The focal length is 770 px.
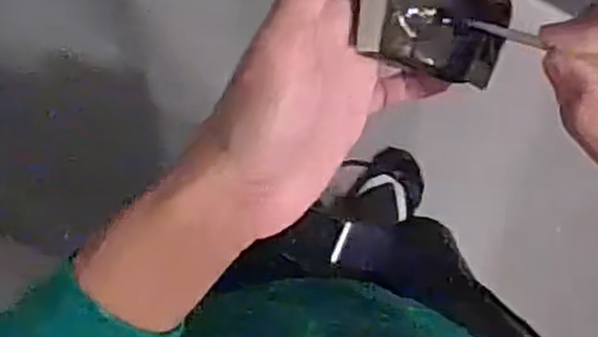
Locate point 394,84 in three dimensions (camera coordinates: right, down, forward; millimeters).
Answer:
(50, -44, 407)

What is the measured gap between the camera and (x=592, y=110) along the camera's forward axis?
306 mm

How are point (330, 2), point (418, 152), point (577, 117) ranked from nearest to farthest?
point (577, 117) < point (330, 2) < point (418, 152)

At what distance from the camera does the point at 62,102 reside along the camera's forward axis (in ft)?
5.351

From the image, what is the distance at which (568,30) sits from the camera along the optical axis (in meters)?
0.311

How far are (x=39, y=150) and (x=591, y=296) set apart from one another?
1.117 m

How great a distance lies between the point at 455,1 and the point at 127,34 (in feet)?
4.389

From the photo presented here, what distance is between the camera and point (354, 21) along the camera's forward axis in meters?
0.347

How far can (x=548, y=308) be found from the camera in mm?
1399

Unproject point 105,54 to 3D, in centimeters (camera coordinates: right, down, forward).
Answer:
(-41.5, -24.2, 162.2)

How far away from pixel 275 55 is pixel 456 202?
1196 mm

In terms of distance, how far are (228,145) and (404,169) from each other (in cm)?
112.3

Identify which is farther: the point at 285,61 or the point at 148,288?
the point at 148,288

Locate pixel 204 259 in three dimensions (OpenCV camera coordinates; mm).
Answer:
(-44, 42, 360)

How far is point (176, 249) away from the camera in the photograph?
350 mm

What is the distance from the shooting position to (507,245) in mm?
1429

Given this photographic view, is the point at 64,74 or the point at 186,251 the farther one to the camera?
the point at 64,74

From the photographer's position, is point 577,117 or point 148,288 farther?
point 148,288

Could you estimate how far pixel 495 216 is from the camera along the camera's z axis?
4.708ft

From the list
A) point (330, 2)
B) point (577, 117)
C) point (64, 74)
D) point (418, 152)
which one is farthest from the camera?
point (64, 74)

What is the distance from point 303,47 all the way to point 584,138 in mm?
116

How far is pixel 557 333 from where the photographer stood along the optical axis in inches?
54.90

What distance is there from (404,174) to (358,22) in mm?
1095
